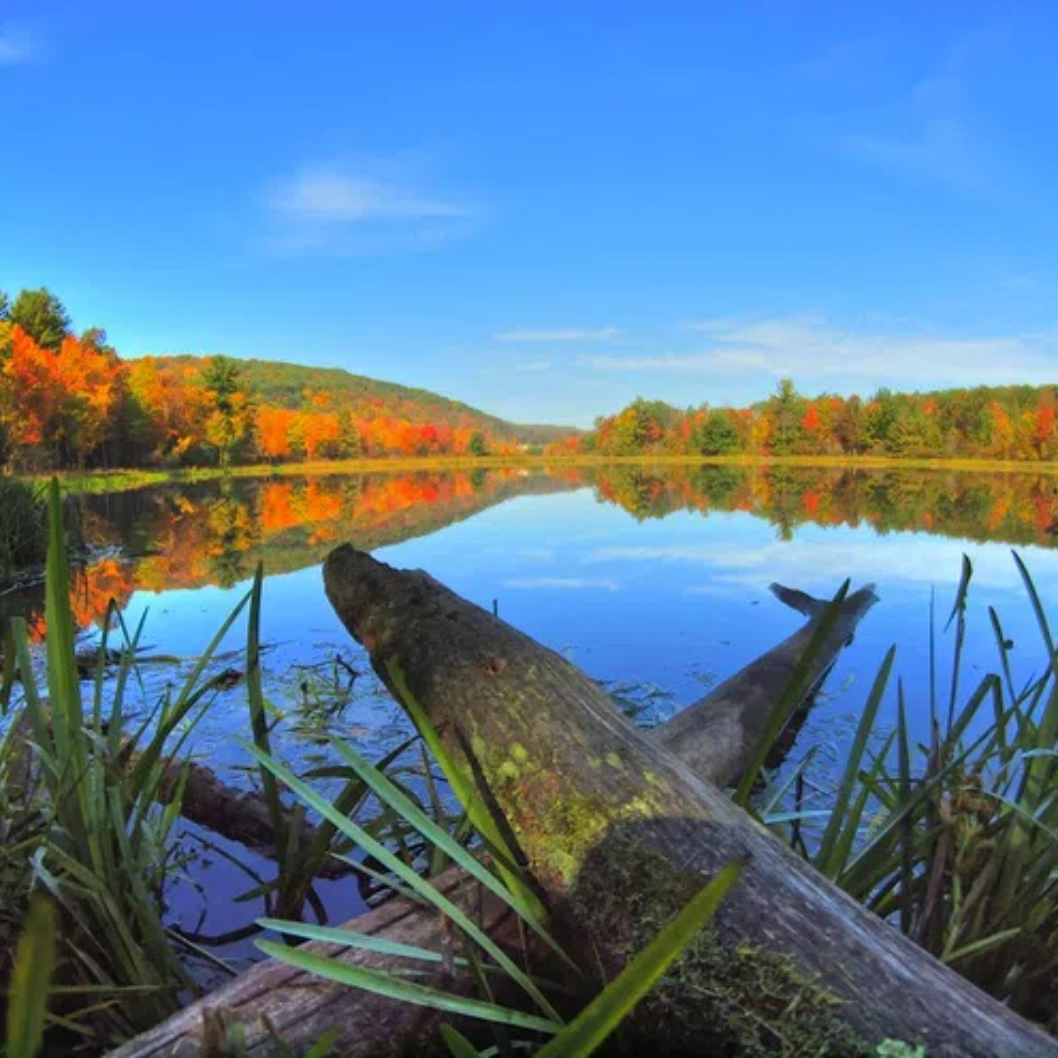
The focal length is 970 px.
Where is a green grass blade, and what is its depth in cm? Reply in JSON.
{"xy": [404, 875], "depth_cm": 91.2}
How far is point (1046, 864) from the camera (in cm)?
94.9
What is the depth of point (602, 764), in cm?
93.8
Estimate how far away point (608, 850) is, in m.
0.914
